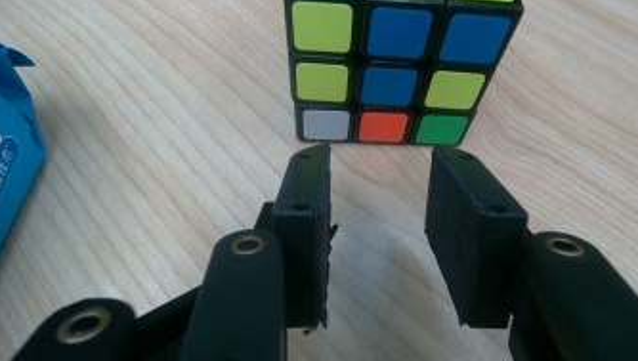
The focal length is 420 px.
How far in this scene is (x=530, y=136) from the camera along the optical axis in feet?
0.464

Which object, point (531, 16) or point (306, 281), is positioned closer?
point (306, 281)

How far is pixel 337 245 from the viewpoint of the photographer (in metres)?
0.121

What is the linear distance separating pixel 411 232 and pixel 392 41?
0.185 ft

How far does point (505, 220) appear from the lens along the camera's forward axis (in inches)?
2.66

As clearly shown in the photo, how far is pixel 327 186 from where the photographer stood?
9.0 centimetres

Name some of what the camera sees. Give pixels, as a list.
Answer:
- cube (402, 35)

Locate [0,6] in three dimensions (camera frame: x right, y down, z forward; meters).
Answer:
(-0.133, -0.073, 0.177)

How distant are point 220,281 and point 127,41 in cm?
14.0

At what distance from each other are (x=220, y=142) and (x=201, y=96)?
0.075ft

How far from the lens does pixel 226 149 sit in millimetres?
138

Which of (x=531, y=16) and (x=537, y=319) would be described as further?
(x=531, y=16)

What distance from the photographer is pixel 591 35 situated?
0.170 metres

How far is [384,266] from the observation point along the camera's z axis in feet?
0.386

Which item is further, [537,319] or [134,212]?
[134,212]

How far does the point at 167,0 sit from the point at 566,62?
0.558ft

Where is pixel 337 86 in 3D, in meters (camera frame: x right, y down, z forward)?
(0.005, -0.026, 0.115)

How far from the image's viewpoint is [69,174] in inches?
5.26
